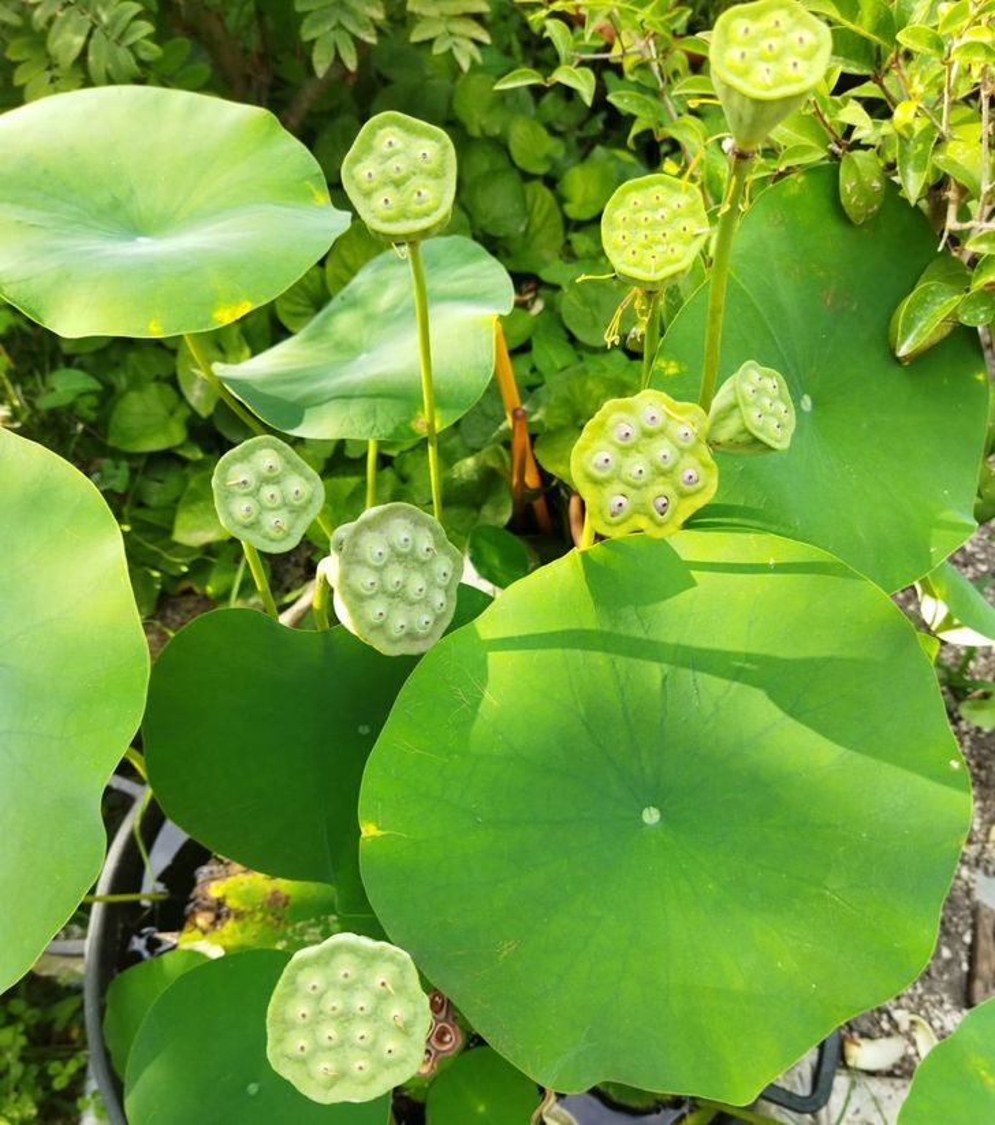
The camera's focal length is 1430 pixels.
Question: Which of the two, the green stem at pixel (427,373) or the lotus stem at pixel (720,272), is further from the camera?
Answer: The green stem

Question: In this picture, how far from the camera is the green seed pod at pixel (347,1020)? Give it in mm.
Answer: 726 mm

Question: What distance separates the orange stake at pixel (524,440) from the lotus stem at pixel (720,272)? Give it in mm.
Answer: 425 mm

